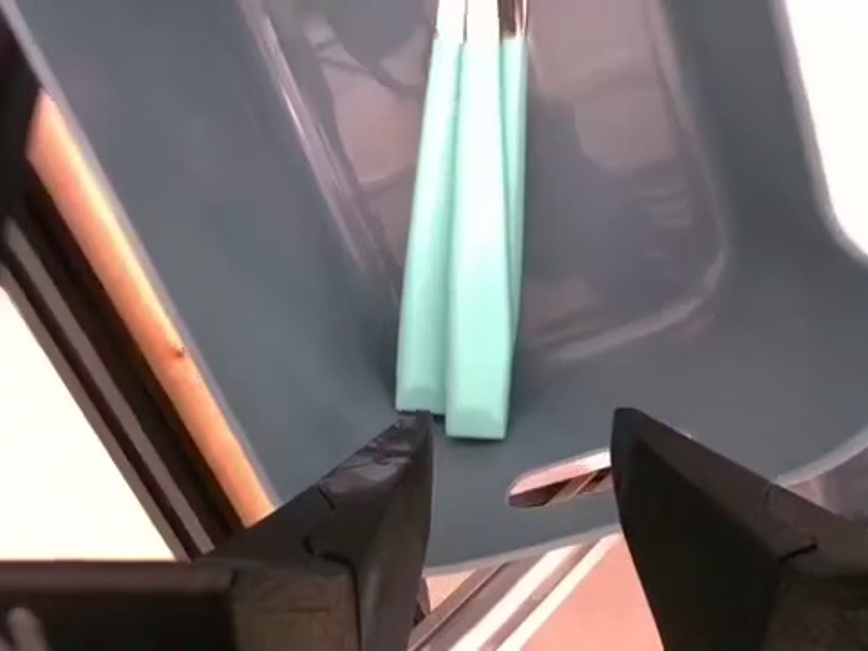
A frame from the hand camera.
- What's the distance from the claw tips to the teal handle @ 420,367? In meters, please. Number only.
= 0.079
